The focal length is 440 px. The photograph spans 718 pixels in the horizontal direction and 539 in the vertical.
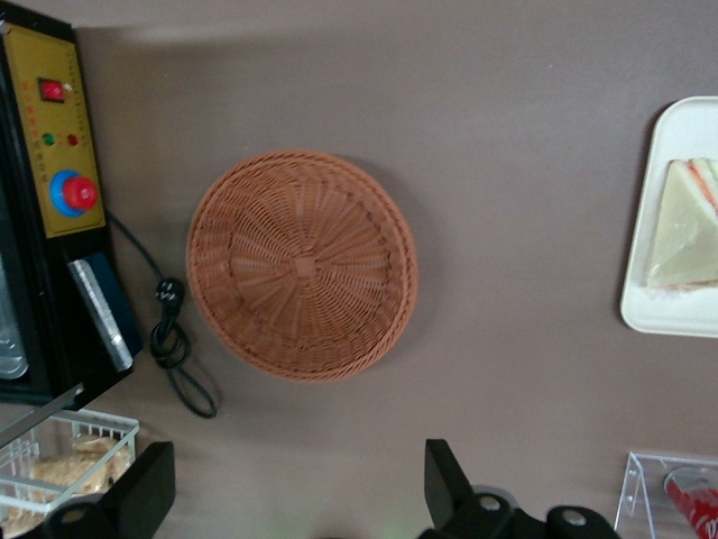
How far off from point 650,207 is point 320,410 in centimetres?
50.0

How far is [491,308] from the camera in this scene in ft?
1.821

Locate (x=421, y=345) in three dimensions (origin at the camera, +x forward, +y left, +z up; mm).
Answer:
(585, -80, -94)

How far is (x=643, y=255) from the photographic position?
50.4cm

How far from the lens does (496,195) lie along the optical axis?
51.9 cm

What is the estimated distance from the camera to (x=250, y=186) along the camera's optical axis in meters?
0.537

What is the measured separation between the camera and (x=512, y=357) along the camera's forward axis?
0.568m

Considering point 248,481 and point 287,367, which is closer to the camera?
point 287,367

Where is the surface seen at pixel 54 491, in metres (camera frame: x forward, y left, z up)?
(0.567, 0.402, -0.283)

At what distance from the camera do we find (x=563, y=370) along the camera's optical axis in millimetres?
560

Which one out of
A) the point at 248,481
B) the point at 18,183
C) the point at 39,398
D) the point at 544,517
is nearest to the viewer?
the point at 18,183

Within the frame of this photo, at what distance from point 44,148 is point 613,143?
2.122 ft

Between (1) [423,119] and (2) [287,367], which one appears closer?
(1) [423,119]

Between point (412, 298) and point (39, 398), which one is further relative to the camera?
point (39, 398)

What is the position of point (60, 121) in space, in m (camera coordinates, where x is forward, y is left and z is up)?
(0.519, 0.362, 0.184)

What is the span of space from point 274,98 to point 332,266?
22.0cm

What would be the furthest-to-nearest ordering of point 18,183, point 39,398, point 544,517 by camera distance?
point 544,517 > point 39,398 > point 18,183

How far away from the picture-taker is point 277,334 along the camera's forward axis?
597 millimetres

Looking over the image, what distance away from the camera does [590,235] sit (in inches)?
20.15

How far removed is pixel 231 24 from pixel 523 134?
0.369 meters

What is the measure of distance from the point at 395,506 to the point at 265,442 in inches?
8.75

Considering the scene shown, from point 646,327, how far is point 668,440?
0.164 m

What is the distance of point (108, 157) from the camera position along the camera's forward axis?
59.1cm
